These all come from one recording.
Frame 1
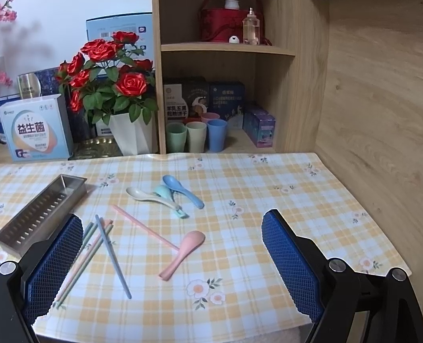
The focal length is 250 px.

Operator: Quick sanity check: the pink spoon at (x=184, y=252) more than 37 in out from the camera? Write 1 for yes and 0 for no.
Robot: 0
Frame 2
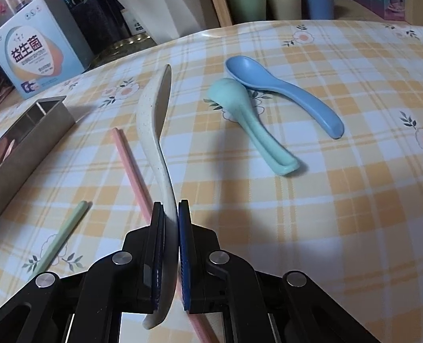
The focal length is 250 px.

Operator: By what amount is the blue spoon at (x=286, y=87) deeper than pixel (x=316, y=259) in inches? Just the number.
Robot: 2.9
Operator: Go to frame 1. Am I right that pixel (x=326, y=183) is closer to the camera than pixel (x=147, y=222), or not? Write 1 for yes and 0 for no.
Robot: 0
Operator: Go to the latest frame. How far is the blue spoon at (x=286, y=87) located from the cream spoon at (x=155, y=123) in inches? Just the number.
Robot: 5.1
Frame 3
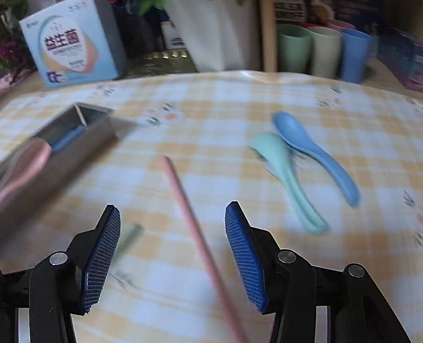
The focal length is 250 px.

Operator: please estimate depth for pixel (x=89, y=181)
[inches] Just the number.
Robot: 10.5
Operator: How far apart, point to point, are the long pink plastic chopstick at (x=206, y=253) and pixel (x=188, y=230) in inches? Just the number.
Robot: 1.2
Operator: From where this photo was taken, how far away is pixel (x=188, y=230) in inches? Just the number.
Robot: 8.5
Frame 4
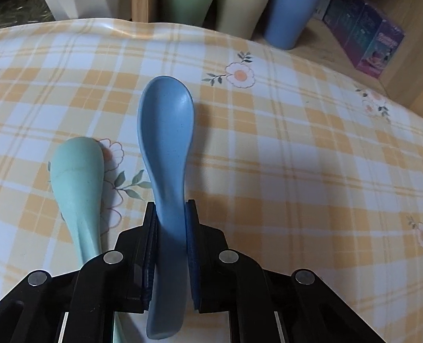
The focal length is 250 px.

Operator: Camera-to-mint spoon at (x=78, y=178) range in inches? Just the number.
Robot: 5.0
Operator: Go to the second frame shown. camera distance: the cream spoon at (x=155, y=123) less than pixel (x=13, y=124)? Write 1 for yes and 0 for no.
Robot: 1
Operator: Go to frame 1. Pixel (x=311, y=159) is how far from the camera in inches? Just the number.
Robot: 32.2
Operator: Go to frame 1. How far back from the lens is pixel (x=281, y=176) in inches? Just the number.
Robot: 28.7
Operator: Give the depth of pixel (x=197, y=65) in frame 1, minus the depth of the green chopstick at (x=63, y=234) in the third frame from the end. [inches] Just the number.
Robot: 31.3
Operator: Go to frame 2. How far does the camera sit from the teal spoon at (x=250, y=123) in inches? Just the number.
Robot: 7.8
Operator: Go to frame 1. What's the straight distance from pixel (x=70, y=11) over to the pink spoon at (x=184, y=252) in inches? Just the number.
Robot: 40.5
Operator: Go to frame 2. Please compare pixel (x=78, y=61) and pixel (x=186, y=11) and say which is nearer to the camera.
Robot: pixel (x=186, y=11)
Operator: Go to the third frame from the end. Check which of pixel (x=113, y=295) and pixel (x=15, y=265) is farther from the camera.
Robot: pixel (x=15, y=265)
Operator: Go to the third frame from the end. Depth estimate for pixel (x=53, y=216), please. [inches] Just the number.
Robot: 7.5
